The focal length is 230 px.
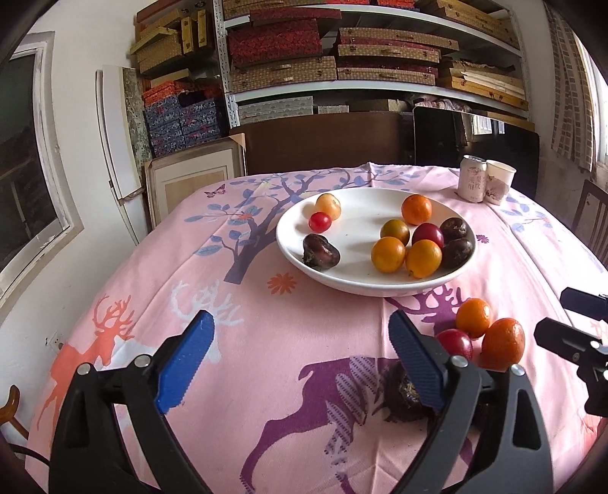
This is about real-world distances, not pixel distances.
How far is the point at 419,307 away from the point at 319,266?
109mm

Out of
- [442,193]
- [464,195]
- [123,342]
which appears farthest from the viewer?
[442,193]

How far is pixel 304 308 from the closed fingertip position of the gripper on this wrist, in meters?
0.093

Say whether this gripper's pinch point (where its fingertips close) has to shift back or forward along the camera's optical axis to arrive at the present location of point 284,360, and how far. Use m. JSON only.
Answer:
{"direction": "forward", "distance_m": 0.045}

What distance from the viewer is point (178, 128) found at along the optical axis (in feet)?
3.709

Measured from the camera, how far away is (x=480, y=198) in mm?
371

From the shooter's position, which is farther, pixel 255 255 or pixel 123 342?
pixel 255 255

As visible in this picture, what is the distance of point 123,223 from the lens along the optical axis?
1052 mm

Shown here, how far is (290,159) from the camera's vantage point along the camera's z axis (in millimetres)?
1124

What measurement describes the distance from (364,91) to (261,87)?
0.566m

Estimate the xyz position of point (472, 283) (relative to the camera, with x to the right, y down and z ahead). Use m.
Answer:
(0.195, 0.038, 0.211)

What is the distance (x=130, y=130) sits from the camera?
98.8 cm

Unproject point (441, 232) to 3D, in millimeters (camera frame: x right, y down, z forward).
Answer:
(164, -20, 238)

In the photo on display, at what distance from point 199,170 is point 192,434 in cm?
123.3

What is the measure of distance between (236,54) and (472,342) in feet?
4.165

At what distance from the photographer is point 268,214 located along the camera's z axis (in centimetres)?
40.6

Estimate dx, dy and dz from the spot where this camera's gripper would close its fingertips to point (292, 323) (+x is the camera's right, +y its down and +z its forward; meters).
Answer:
(-0.007, 0.033, 0.076)

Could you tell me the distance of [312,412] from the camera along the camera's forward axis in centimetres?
13.6

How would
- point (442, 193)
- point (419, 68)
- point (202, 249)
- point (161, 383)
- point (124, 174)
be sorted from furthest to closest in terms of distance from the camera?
point (124, 174), point (419, 68), point (442, 193), point (202, 249), point (161, 383)

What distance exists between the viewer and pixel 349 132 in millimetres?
1038

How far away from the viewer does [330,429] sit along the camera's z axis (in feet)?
0.405

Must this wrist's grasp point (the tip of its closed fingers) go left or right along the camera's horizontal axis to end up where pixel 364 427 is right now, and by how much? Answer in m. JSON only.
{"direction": "right", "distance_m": 0.044}

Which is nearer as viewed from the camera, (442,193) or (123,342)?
(123,342)

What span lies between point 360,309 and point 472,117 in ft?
4.149

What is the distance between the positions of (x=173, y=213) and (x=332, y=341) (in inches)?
17.73

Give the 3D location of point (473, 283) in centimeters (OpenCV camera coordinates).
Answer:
(19.7, 3.8, 21.2)
